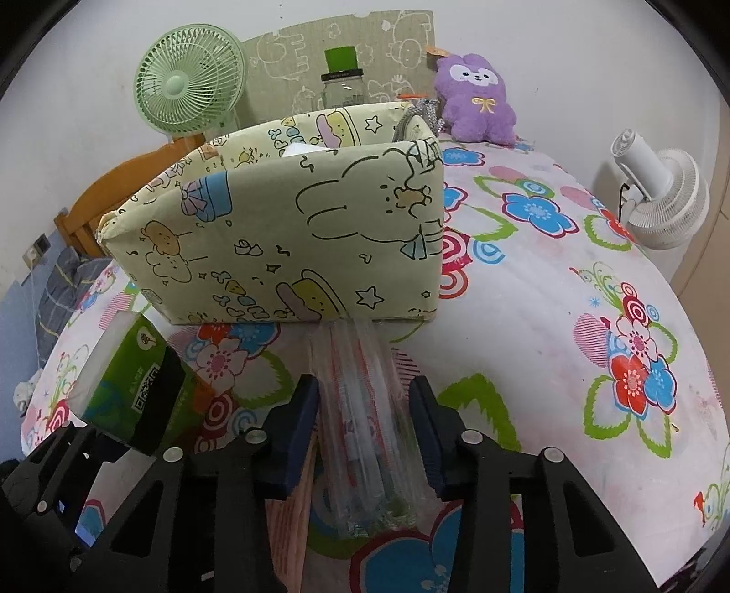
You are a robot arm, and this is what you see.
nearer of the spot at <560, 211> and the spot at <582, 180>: spot at <560, 211>
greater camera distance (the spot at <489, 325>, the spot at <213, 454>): spot at <489, 325>
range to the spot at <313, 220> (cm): 10.7
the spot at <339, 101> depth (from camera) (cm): 36.8
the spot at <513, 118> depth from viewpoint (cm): 36.1
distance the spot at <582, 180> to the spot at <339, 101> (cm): 63.6
